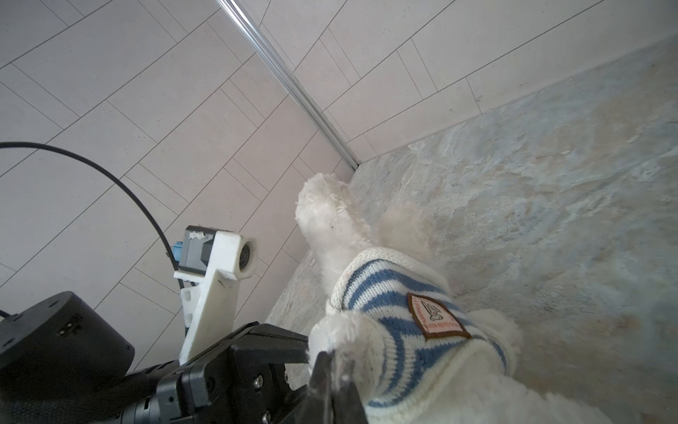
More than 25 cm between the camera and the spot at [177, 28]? Yes.
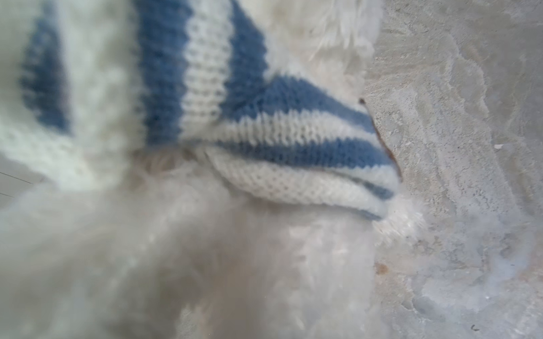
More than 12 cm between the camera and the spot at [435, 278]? Yes.
